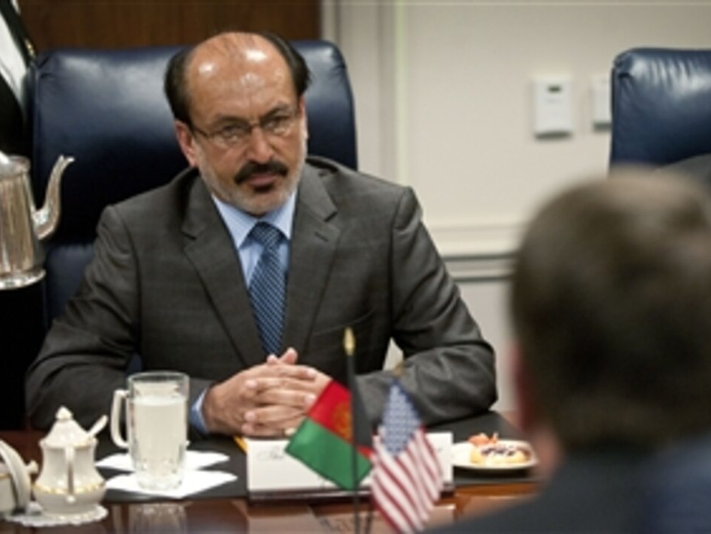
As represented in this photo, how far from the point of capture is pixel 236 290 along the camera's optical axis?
560cm

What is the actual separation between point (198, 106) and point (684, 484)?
3702mm

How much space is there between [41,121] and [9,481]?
1926mm

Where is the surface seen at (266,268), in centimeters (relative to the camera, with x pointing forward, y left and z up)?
(566, 16, 0)

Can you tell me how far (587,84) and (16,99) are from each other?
2.04 m

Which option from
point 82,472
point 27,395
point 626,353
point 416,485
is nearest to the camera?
point 626,353

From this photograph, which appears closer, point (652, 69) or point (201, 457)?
point (201, 457)

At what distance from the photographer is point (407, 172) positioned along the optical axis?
803 centimetres

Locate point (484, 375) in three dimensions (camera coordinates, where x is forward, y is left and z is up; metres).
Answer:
(5.39, -0.21, -0.18)

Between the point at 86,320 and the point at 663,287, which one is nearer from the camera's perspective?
the point at 663,287

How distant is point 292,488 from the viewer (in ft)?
14.2

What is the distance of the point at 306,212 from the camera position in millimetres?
5757

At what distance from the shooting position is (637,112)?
636 cm

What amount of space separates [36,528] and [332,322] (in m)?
1.56

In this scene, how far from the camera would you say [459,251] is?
811 cm

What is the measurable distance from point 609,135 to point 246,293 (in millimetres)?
2704

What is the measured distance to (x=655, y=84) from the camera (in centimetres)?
638

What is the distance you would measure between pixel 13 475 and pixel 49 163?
187cm

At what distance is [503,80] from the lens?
26.4 feet

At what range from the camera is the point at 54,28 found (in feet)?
25.9

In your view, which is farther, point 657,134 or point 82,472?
point 657,134

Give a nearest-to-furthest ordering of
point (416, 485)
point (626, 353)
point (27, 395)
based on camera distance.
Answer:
point (626, 353) → point (416, 485) → point (27, 395)

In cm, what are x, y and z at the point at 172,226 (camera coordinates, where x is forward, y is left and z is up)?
(578, 33, 7)
